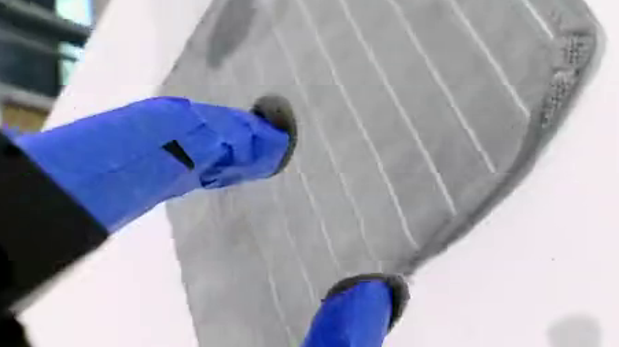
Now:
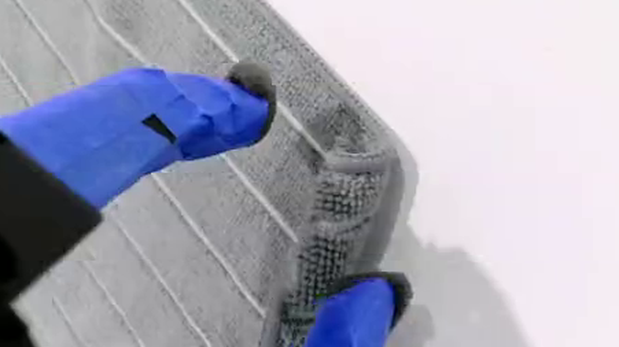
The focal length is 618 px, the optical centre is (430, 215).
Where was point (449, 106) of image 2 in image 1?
out of view
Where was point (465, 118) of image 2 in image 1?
out of view
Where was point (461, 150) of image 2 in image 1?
out of view
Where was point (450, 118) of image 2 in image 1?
out of view
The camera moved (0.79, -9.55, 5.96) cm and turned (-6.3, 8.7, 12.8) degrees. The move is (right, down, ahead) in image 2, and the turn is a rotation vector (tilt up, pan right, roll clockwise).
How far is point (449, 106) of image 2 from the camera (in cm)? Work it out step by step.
Same point in image 1: out of view, so can't triangulate
Estimated depth ≈ 13.8 cm
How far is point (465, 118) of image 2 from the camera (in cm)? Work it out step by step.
Same point in image 1: out of view, so can't triangulate
Estimated depth ≈ 13.6 cm
